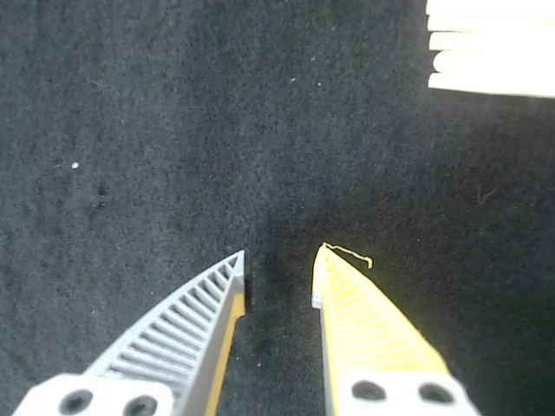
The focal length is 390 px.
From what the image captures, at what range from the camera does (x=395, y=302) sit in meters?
0.128

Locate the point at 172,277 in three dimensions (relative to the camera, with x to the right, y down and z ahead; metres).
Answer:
(-0.033, 0.026, 0.137)

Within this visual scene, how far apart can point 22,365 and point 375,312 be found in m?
0.139

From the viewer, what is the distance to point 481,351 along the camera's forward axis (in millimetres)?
125

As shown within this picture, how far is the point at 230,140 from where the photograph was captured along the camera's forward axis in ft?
0.419

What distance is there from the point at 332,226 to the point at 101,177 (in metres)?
0.080

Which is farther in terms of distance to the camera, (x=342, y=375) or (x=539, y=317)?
(x=539, y=317)

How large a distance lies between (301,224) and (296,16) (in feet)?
0.211

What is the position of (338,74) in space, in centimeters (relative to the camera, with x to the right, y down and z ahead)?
(2.2, -3.9, 12.0)

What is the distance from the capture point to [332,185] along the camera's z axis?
4.92 inches

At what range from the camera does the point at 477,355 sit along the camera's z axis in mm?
126

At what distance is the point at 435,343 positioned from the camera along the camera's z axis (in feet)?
0.418

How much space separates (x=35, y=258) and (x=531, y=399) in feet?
0.573

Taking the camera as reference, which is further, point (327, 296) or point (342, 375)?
point (327, 296)

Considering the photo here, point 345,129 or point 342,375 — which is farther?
point 345,129

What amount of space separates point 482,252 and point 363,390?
77 millimetres

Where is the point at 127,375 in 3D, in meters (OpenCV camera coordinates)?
(-0.028, 0.034, 0.079)

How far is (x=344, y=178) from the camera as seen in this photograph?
124 mm

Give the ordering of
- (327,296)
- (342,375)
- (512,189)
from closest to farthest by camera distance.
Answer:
(342,375), (327,296), (512,189)

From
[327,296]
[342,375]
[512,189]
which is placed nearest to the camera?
[342,375]

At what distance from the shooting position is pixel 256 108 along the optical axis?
12.5cm

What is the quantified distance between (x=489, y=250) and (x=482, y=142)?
0.033 m

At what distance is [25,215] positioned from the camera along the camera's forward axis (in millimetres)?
142
